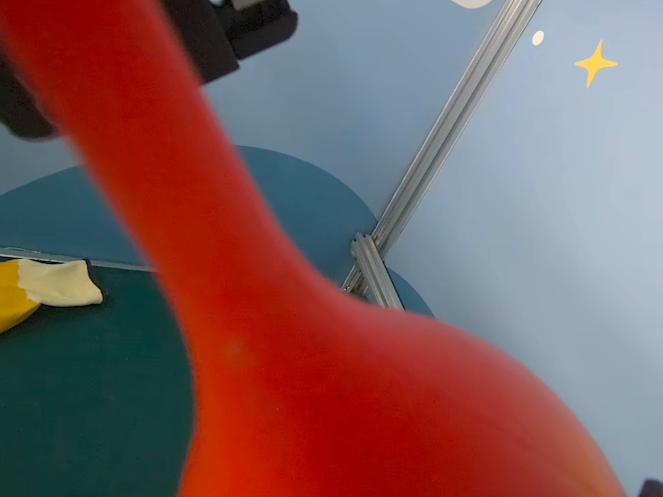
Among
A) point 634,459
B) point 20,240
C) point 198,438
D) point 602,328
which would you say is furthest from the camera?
point 20,240

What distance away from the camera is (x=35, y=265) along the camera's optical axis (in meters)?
0.66

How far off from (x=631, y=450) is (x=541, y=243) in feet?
0.87

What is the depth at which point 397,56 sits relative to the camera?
697mm

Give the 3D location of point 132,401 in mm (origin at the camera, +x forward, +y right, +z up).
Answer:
(594, -222, -167)

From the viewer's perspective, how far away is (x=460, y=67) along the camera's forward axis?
0.73 m

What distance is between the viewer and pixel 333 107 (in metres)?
0.73

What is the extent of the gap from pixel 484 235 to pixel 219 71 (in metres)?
0.63

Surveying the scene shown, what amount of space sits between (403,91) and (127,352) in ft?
1.72

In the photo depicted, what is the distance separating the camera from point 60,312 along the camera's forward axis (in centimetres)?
65.1

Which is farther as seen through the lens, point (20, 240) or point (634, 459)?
point (20, 240)

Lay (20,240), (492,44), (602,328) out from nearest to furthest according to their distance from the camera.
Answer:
(602,328), (492,44), (20,240)

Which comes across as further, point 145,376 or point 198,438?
point 145,376

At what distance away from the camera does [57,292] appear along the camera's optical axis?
2.115ft

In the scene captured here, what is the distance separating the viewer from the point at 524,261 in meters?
0.61

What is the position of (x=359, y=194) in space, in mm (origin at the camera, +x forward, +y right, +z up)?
(840, 60, 93)

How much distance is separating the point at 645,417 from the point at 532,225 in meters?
0.27

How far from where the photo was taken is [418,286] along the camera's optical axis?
2.729 feet

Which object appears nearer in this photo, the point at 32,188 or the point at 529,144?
the point at 529,144

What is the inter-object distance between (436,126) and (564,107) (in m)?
0.24

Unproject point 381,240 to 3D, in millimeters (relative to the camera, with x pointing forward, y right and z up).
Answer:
(903, 107, 17)

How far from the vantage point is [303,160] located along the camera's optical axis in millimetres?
772

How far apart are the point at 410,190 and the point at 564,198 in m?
0.32
